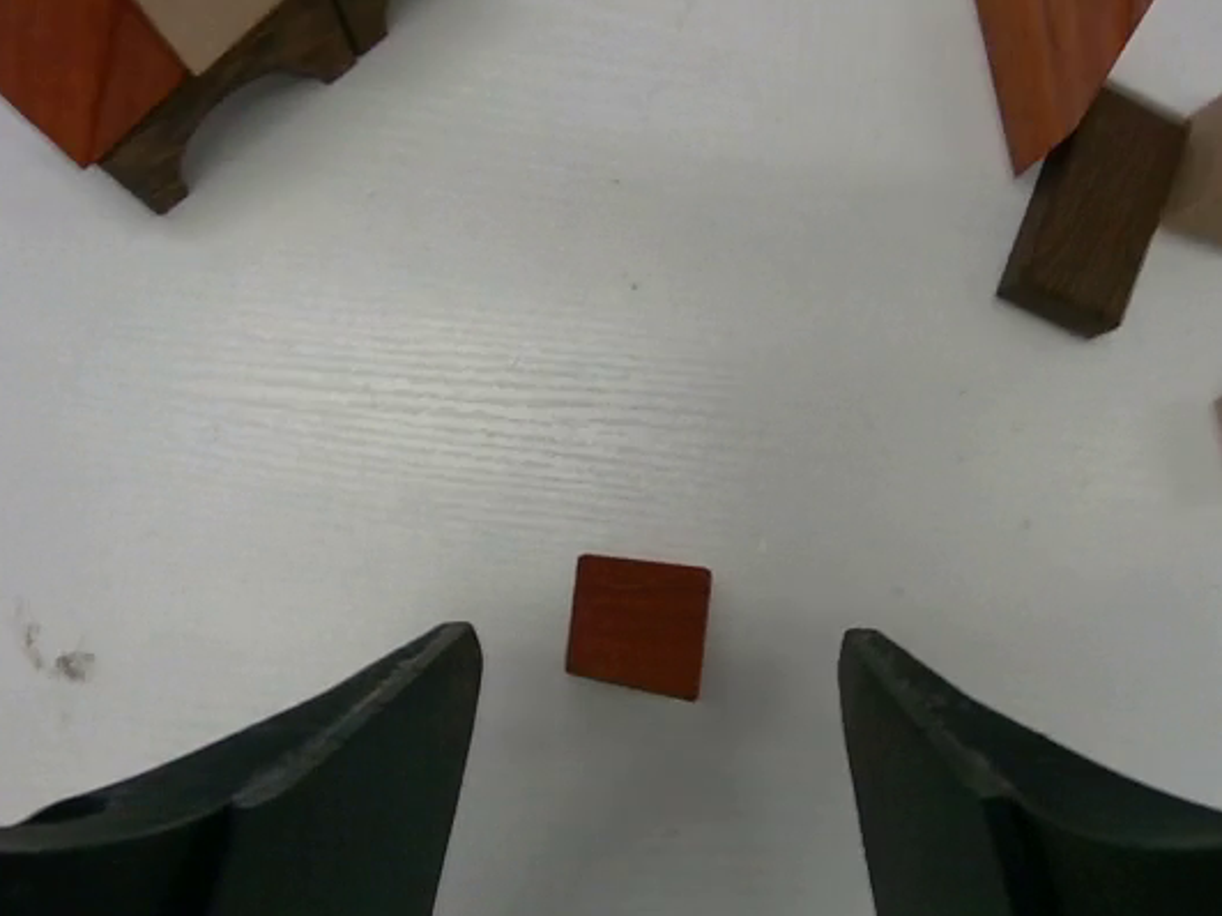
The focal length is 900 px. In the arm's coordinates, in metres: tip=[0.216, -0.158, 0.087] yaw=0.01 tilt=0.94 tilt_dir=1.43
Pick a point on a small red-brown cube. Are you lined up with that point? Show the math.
Small red-brown cube: pixel (640, 627)
Where the gripper would land if it went straight down: (618, 628)
Offset right in the image ≈ 0.005 m
Offset up in the image ≈ 0.000 m
Image right, in the arm's axes = (cos(yaw), sin(yaw)) = (cos(0.01), sin(0.01)) = (1.000, 0.010)
Image up, in the arm's axes = (-sin(yaw), cos(yaw)) = (-0.010, 1.000)
Move = offset right × image right + offset up × image up = 0.005 × (1.000, 0.010) + 0.000 × (-0.010, 1.000) = (0.005, 0.000) m
Target = tip + move = (0.216, -0.158) + (0.005, 0.000) = (0.221, -0.158) m
Length of the move = √(0.005² + 0.000²) = 0.005 m
Lined up (within 0.02 m)? 0.005 < 0.02, so yes
